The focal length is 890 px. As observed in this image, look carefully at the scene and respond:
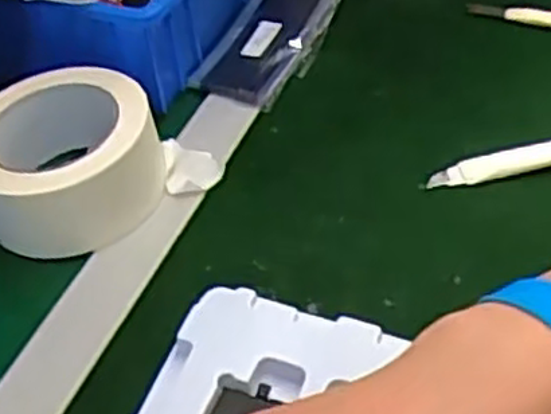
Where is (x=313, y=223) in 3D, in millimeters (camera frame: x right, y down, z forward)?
(21, 9, 499)

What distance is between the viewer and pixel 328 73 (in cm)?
58.1

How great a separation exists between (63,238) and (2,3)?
156 millimetres

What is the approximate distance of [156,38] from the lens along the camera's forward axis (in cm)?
54.4

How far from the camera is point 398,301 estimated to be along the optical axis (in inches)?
18.09

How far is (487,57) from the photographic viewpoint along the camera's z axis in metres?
0.59

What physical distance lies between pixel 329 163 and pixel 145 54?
0.442 feet

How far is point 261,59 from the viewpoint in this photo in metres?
0.59

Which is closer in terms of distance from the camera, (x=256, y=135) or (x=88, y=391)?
(x=88, y=391)

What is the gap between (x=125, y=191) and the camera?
51.3 cm

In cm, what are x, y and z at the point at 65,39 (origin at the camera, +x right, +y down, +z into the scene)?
(-13.3, -10.6, 55.0)

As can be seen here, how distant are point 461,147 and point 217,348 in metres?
0.21

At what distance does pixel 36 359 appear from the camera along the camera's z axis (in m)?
0.45

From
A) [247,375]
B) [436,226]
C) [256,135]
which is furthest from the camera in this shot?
[256,135]

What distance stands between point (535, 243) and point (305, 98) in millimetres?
174

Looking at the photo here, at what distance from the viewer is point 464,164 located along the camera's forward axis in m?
0.51

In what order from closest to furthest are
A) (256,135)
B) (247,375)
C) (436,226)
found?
(247,375)
(436,226)
(256,135)

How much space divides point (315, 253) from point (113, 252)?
11.1 centimetres

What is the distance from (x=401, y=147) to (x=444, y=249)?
8.4 cm

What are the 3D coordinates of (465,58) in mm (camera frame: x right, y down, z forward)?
(126, -98, 588)

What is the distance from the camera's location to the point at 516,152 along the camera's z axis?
0.51 meters

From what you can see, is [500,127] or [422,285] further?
[500,127]
